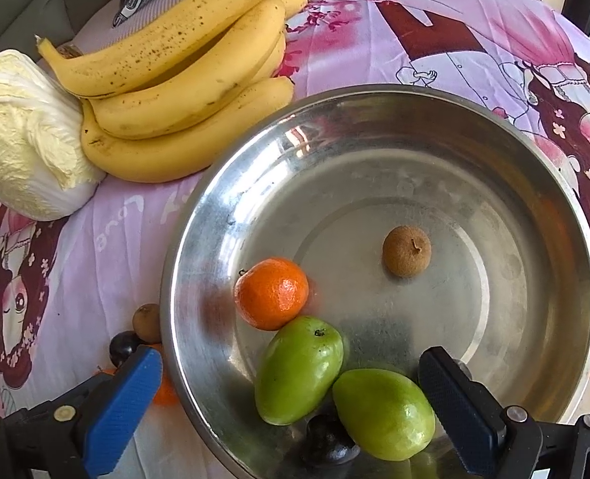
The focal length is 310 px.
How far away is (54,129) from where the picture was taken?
0.530 ft

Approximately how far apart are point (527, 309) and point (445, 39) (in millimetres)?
233

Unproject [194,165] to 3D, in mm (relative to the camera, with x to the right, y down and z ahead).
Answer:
(-72, -54, 212)

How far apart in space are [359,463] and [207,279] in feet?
0.434

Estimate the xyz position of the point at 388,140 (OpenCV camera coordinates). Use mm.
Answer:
(58, -62, 179)

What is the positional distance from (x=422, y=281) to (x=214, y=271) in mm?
117

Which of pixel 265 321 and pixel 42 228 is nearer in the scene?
pixel 265 321

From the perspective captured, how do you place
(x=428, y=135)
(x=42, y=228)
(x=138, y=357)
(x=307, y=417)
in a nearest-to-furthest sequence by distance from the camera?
(x=138, y=357), (x=307, y=417), (x=428, y=135), (x=42, y=228)

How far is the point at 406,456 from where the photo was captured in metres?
0.105

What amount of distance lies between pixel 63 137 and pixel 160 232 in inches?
4.30

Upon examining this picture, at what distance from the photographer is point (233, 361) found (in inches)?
6.32

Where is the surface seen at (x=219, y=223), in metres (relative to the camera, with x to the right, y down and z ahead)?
(-0.044, -0.009, 0.175)

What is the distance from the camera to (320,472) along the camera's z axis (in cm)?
12.4

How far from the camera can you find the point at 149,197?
0.222 metres

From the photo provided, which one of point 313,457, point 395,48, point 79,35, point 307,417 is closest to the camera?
point 313,457

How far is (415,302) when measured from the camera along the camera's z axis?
153 mm

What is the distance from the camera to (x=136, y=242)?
20.8 cm

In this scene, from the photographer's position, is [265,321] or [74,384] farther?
[74,384]

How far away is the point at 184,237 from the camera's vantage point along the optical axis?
0.163 metres

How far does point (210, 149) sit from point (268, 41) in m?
0.088

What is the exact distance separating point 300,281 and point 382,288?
46 millimetres

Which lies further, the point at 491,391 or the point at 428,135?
the point at 428,135

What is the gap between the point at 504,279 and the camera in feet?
0.471
